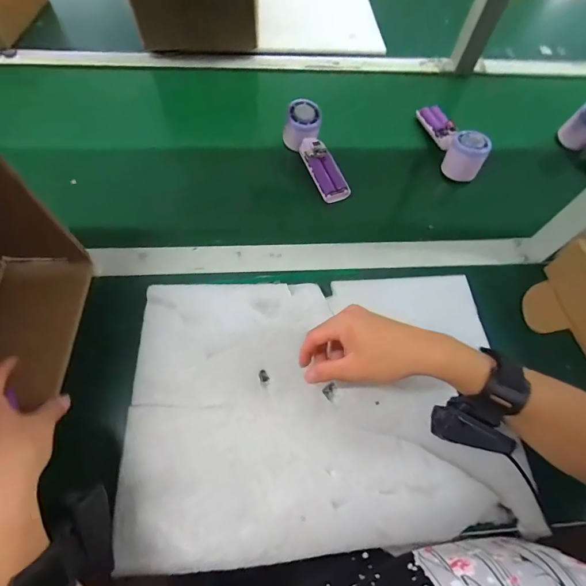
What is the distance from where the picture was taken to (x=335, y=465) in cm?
34.2

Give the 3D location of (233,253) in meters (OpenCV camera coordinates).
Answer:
(-0.079, -0.053, 0.461)

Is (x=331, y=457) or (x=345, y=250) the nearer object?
(x=331, y=457)

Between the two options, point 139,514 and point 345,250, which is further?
point 345,250

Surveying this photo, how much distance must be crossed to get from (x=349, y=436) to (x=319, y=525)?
83mm

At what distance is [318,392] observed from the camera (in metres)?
0.380

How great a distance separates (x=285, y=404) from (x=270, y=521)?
106mm

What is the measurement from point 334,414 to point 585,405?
0.736ft

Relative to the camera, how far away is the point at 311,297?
1.391 feet

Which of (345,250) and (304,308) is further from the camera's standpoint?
(345,250)

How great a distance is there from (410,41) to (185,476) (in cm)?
104.9

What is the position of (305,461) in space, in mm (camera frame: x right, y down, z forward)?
(13, 168, 343)

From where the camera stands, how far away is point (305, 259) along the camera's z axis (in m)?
0.468

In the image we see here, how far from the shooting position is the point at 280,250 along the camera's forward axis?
467 mm

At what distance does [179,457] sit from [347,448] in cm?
16.8

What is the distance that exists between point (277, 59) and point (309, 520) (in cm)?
74.4

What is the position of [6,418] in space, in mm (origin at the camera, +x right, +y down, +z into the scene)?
(-219, 96, 264)

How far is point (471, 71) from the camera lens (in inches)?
27.11

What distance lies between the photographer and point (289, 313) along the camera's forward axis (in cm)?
41.5

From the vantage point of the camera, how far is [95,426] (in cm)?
35.9

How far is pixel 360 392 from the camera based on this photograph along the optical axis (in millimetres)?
381
